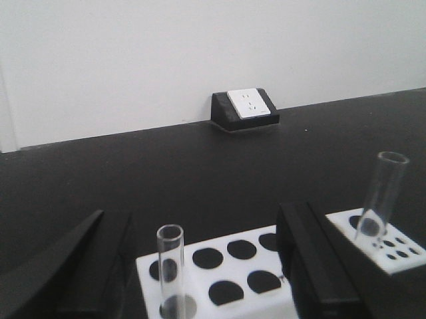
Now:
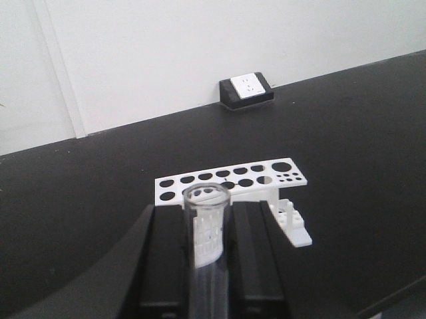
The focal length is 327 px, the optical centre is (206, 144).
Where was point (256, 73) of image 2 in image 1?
[258, 89]
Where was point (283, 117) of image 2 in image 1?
[299, 148]
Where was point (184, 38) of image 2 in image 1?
[175, 30]
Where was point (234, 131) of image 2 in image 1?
[237, 162]
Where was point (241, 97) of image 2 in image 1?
[241, 116]
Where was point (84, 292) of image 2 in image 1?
on the gripper
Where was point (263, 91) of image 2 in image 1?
[268, 112]
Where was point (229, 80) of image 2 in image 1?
[225, 93]
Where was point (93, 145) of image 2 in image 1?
[25, 166]
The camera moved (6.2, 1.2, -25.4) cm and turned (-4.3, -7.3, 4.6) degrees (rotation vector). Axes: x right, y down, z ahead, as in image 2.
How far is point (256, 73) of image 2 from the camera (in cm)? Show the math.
In image 1: (258, 89)
Lens distortion: small
Without the rotation = (258, 89) rotated by (4.3, 7.3, -4.6) degrees = (297, 56)
Parallax in x = 297 − 256 = 41 px
Pixels from centre = 297 − 206 = 91 px
Depth = (focal length × move right − pixels from centre × move ahead) / parallax = (327 × 6.2 − 91 × (-25.4)) / 41 = (2027.4 − (-2311.4)) / 41 = 4338.8 / 41 = 105.8 cm
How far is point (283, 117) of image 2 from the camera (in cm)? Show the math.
In image 1: (299, 148)
Lens distortion: small
Without the rotation = (299, 148) rotated by (4.3, 7.3, -4.6) degrees = (345, 113)
Parallax in x = 345 − 283 = 62 px
Pixels from centre = 345 − 206 = 139 px
Depth = (focal length × move right − pixels from centre × move ahead) / parallax = (327 × 6.2 − 139 × (-25.4)) / 62 = (2027.4 − (-3530.6)) / 62 = 5558 / 62 = 89.6 cm
